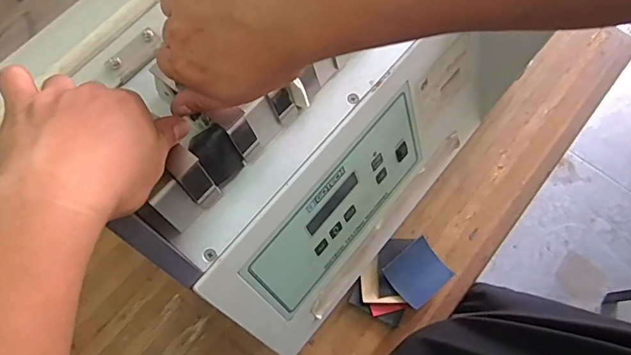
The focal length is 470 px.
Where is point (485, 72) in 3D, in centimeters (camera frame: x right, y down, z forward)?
(20.1, -12.4, 55.7)

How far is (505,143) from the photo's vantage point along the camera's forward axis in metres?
0.669

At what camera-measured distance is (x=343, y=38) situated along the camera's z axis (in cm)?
24.2

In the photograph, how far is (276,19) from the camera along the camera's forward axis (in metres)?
0.254

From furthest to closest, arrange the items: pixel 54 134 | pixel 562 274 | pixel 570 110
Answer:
1. pixel 562 274
2. pixel 570 110
3. pixel 54 134

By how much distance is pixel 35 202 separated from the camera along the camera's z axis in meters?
0.204

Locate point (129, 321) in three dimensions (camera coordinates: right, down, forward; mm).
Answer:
(-227, 175, 575)

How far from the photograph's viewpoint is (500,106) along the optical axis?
2.242ft

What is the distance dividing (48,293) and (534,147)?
64.1 centimetres

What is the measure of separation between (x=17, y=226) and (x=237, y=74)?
140mm

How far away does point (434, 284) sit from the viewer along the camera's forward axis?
0.585m

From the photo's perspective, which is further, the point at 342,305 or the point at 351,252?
the point at 342,305

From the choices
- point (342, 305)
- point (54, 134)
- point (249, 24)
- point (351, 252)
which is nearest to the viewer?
point (54, 134)

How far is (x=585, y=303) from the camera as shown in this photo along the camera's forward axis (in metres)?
1.359

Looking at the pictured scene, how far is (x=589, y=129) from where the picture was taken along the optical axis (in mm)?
1537

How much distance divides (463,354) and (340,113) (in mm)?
208

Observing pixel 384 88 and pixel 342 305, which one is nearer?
pixel 384 88

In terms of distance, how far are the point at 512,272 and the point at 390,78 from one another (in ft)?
3.810

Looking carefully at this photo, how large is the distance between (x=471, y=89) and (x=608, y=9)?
0.364m

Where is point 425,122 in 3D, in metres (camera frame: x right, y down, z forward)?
(0.117, -0.059, 0.500)

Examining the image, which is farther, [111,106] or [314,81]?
[314,81]

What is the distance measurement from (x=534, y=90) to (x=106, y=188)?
0.649 metres

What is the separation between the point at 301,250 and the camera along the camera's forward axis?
1.415 feet
